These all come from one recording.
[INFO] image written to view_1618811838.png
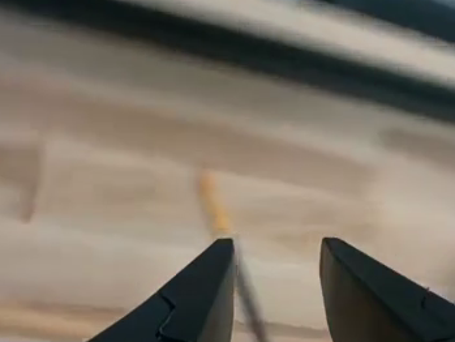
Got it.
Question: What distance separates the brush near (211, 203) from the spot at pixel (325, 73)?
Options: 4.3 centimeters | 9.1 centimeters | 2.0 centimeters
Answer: 9.1 centimeters

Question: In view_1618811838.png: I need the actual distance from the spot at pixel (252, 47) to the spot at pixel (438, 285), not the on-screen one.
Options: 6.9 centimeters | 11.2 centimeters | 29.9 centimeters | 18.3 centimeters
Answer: 18.3 centimeters

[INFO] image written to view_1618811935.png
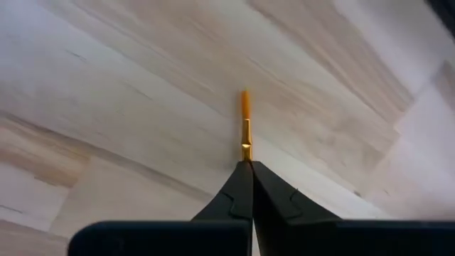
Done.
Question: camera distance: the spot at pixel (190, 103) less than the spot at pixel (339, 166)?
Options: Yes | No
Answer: Yes

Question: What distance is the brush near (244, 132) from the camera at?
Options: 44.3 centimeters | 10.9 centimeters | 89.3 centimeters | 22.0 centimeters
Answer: 10.9 centimeters

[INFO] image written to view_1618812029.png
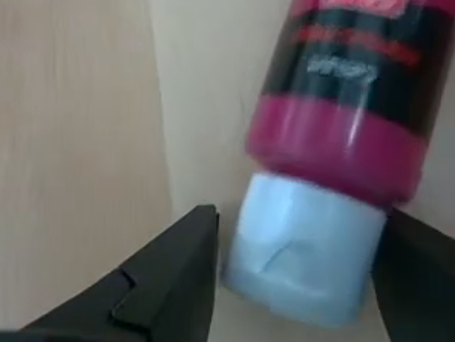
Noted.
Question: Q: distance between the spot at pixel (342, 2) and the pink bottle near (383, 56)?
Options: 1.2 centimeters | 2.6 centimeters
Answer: 1.2 centimeters

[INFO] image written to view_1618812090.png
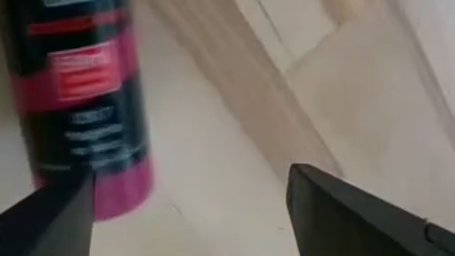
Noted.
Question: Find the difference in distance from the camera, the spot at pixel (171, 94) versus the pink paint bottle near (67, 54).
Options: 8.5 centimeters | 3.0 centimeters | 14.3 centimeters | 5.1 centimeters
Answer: 5.1 centimeters

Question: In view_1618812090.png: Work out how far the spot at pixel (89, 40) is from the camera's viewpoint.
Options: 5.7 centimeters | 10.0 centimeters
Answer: 10.0 centimeters

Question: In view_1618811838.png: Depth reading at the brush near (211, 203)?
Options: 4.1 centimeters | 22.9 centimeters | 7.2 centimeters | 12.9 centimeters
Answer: 22.9 centimeters

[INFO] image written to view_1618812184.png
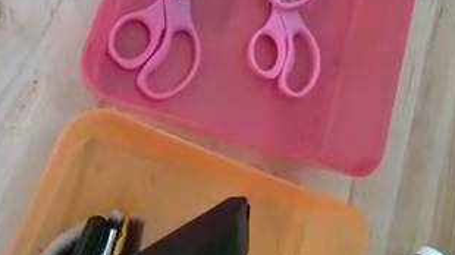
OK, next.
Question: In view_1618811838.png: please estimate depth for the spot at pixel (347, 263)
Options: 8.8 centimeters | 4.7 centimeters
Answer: 8.8 centimeters

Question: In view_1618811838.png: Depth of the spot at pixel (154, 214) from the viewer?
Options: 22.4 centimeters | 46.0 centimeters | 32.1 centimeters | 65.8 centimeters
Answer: 22.4 centimeters

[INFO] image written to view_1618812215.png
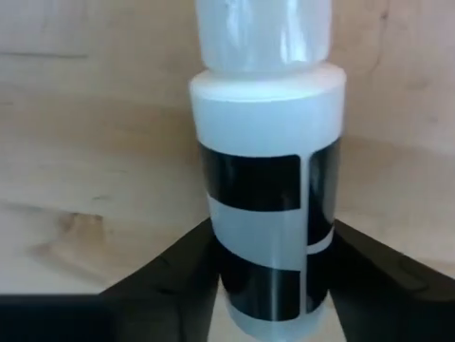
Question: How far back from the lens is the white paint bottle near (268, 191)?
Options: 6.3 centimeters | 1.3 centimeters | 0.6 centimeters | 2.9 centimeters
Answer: 6.3 centimeters

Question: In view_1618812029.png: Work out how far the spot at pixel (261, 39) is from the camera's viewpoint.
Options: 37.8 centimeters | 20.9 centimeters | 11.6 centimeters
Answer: 11.6 centimeters

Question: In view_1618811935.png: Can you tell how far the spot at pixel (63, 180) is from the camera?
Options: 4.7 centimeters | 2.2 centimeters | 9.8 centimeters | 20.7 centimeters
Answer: 9.8 centimeters

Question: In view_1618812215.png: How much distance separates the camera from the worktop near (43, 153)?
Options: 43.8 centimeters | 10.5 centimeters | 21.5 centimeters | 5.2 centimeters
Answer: 10.5 centimeters

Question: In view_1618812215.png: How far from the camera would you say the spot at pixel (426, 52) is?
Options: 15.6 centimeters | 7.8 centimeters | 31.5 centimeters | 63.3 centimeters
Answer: 7.8 centimeters

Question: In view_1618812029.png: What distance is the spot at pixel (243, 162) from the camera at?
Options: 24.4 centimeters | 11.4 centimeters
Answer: 11.4 centimeters

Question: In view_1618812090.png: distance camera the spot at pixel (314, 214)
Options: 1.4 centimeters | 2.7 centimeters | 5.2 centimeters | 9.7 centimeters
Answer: 9.7 centimeters

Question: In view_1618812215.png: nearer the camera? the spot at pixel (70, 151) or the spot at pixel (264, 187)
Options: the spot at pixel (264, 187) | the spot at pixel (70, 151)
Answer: the spot at pixel (264, 187)

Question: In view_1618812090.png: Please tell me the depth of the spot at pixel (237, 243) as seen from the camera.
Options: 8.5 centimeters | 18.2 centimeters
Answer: 18.2 centimeters

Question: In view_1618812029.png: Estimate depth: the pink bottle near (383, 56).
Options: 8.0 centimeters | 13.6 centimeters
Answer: 8.0 centimeters

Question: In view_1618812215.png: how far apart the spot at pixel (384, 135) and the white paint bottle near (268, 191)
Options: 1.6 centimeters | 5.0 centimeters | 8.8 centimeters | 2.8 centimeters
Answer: 5.0 centimeters

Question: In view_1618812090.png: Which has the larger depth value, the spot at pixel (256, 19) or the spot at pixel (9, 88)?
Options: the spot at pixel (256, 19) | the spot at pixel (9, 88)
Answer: the spot at pixel (256, 19)

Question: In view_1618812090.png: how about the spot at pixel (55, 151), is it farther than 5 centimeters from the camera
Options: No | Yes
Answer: Yes

